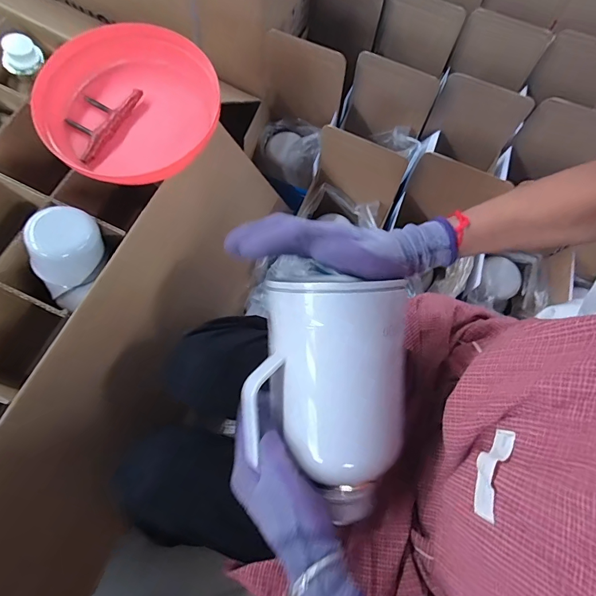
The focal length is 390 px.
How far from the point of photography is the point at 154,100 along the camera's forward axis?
21.52 inches

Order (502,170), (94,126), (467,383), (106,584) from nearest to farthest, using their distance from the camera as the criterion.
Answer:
(467,383) < (94,126) < (502,170) < (106,584)

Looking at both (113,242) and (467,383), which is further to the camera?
(113,242)

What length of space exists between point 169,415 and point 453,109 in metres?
0.638

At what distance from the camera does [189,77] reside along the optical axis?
1.777ft

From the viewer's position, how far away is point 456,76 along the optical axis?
58.4cm

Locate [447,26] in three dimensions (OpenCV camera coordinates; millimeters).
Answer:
(248, -449, 638)

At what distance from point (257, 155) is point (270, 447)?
571mm

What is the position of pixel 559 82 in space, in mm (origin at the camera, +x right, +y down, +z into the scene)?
(471, -388, 696)

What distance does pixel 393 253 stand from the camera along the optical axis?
31.9cm

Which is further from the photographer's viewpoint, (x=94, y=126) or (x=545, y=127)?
(x=545, y=127)

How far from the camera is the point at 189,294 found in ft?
1.971

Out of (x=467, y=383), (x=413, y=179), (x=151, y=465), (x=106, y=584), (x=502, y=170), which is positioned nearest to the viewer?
(x=467, y=383)

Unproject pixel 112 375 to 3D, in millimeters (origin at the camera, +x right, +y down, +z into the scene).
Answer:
(-253, 106, 528)

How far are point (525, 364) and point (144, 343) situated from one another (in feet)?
1.547

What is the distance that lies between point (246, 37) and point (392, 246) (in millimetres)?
550

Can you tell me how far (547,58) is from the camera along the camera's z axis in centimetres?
66.8

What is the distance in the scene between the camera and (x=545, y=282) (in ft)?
1.993

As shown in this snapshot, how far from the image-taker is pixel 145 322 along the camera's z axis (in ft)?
1.797

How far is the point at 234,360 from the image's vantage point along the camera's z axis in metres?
0.419

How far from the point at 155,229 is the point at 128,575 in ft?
2.545

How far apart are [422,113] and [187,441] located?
0.613m

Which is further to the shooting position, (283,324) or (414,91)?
(414,91)
